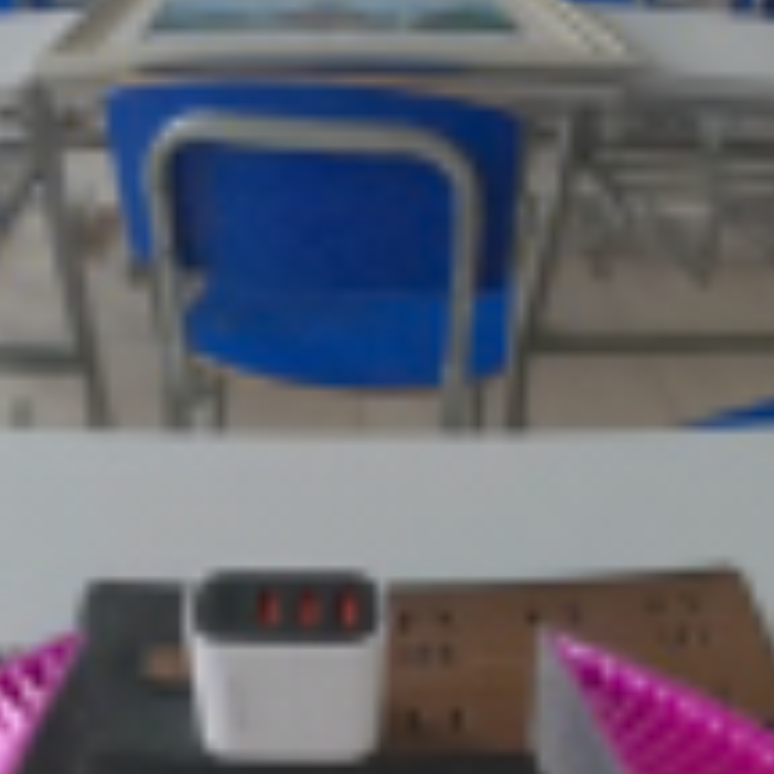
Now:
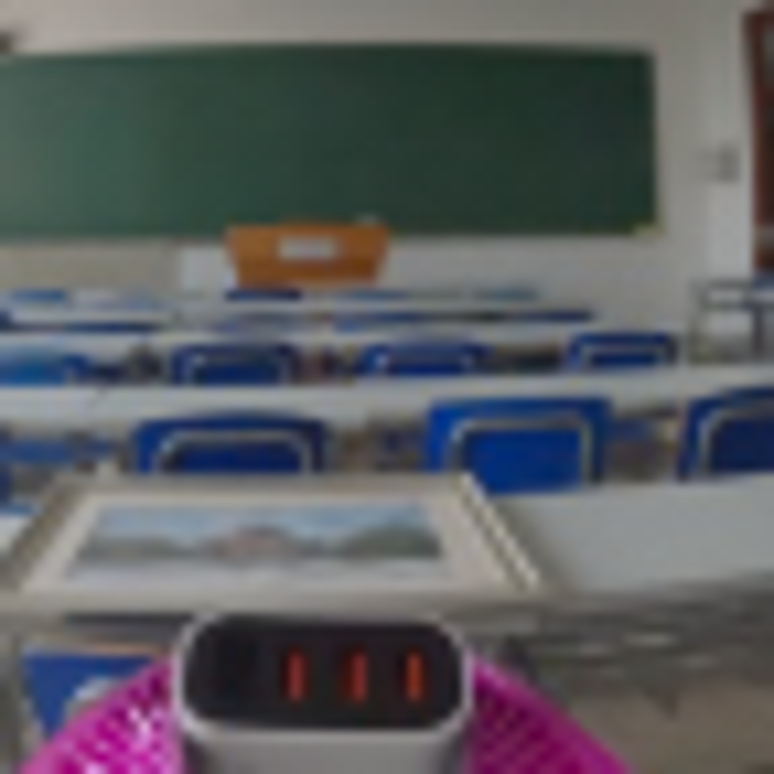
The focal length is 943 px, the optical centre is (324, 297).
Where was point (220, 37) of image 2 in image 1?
out of view
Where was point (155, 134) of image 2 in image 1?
out of view
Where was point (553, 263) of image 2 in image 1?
out of view
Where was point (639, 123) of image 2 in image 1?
out of view
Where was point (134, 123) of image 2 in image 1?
out of view
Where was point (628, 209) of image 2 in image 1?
out of view
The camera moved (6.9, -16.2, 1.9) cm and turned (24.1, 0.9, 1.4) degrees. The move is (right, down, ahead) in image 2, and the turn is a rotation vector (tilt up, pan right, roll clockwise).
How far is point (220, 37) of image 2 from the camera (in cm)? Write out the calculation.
Match in image 1: out of view, so can't triangulate
Depth by eye ≈ 691.8 cm
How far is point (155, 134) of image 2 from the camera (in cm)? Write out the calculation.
Match in image 1: out of view, so can't triangulate
Depth by eye ≈ 691.9 cm
